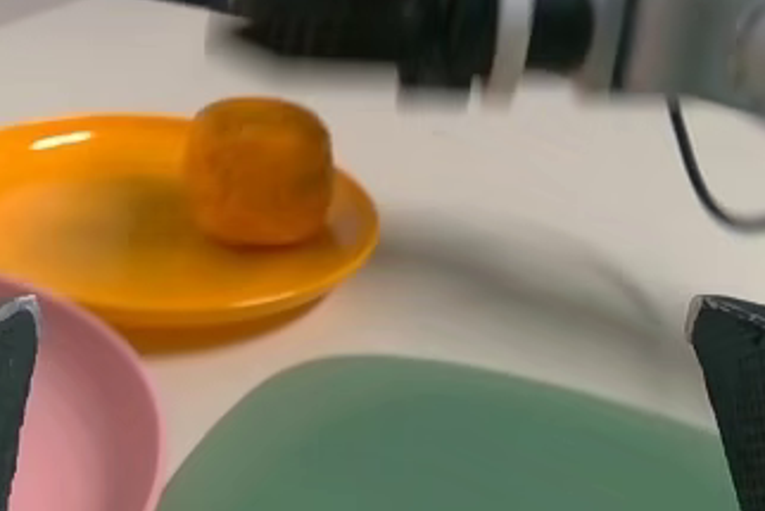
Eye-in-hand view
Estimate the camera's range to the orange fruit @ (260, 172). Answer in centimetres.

The orange fruit @ (260, 172) sits about 38.2cm away.

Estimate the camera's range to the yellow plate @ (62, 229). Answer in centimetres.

The yellow plate @ (62, 229) sits about 41.0cm away.

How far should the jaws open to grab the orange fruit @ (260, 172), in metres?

I'd say 0.063m.

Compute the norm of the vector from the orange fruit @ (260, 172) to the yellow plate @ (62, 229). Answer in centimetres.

Looks like 9.4cm.

